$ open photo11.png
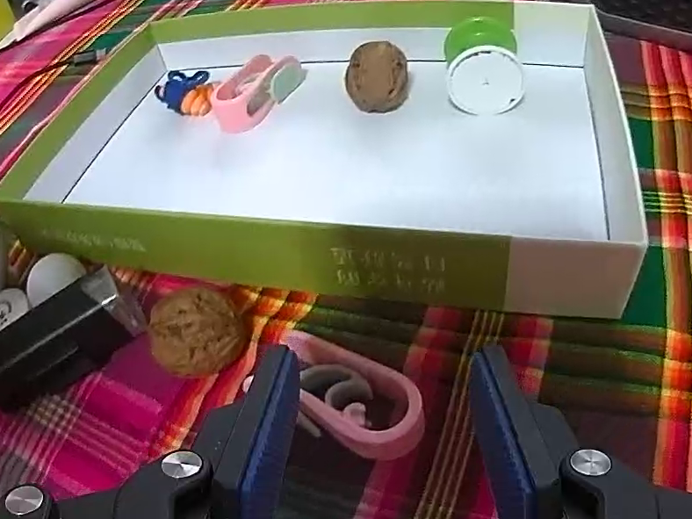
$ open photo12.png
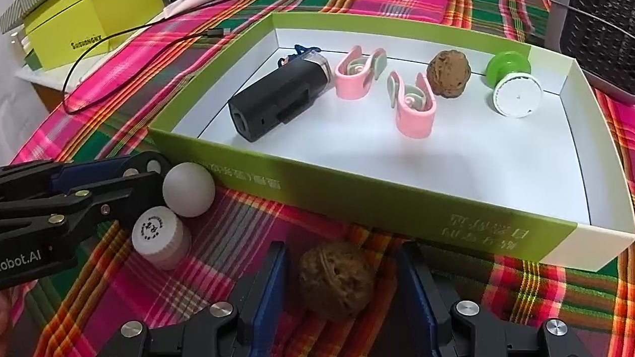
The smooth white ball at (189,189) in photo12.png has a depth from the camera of 5.1 inches.
